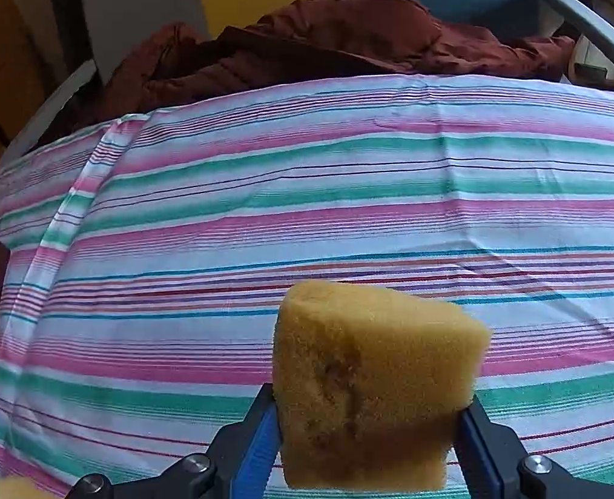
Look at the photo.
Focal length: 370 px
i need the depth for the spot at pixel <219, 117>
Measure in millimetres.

333

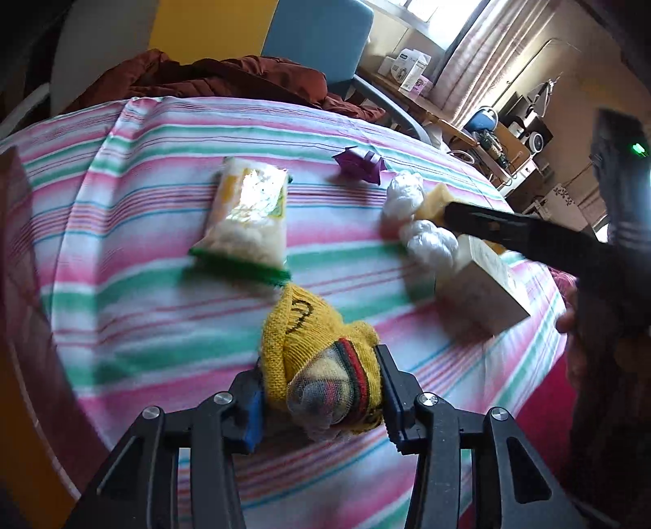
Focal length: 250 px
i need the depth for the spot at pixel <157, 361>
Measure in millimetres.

101

